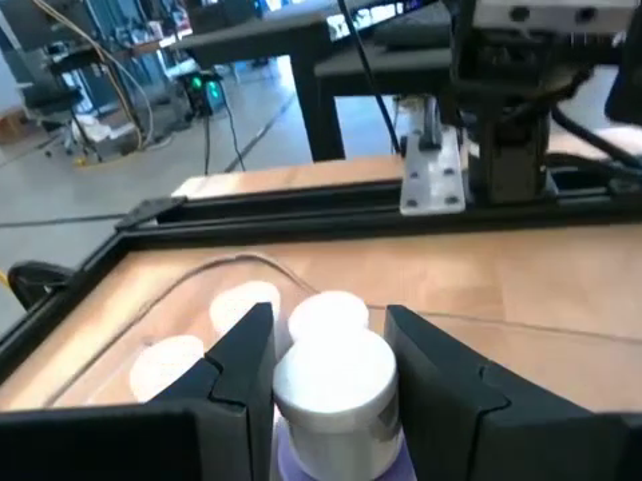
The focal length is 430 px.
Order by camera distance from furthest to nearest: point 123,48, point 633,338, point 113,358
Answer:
point 123,48 > point 113,358 > point 633,338

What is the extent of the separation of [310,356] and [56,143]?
5572 millimetres

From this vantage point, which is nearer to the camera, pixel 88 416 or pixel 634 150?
pixel 88 416

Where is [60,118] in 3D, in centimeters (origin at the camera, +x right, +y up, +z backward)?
(-269.9, 127.0, -430.3)

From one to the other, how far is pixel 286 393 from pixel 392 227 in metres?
0.292

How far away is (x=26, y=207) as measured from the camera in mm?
3216

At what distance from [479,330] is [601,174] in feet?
0.579

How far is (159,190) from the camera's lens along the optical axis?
2.942m

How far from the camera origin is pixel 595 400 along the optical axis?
211mm

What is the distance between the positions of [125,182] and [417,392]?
138.89 inches

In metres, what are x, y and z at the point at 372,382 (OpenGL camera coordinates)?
(0.010, -0.027, -0.082)

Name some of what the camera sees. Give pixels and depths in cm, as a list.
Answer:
- small white-capped bottle [332, 388]: 8.2 cm

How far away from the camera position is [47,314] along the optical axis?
0.346 metres

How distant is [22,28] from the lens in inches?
141.15

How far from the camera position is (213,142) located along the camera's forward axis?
11.776 feet

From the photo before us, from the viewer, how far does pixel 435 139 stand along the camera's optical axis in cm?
43.5

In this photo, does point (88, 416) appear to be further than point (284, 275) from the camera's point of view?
No

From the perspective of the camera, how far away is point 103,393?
27.3cm
